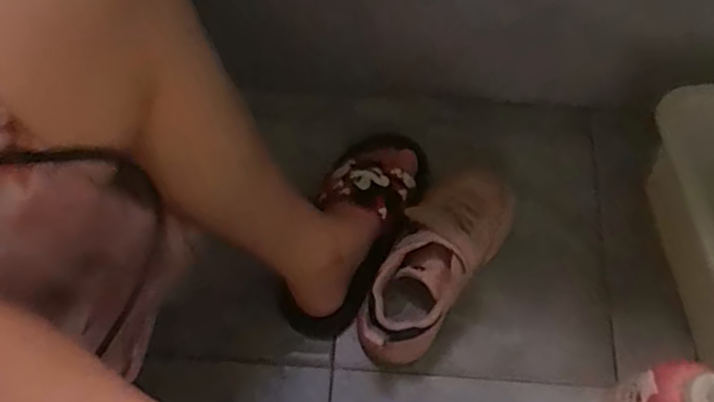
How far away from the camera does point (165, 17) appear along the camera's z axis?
34.3cm

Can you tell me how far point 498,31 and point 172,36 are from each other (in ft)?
1.543

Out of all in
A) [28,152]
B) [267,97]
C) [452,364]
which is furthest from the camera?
[267,97]

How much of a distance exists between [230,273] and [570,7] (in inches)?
18.88

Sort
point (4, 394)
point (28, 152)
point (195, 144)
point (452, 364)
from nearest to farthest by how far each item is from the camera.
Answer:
point (4, 394)
point (28, 152)
point (195, 144)
point (452, 364)

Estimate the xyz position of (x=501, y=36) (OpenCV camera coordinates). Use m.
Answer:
(0.169, -0.192, 0.731)

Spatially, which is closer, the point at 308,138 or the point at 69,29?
the point at 69,29

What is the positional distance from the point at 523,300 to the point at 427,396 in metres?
0.157

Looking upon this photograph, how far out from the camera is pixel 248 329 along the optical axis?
685 mm

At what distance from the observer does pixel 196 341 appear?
68.3cm

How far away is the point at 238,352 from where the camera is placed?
0.682 m

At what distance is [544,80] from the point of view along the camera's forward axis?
0.767m

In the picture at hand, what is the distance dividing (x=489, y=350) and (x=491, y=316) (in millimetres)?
39

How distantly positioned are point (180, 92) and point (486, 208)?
0.385 metres

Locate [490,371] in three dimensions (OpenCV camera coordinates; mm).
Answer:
(142, 182, 665)

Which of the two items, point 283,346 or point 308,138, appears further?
point 308,138

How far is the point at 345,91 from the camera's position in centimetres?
78.8

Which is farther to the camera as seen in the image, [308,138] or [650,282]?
[308,138]

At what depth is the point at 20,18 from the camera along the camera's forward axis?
0.976 ft

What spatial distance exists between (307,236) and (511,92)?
0.356 m

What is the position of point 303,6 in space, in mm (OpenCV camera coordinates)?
(-58, -212, 682)

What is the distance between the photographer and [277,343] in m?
0.681

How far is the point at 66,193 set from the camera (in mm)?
347
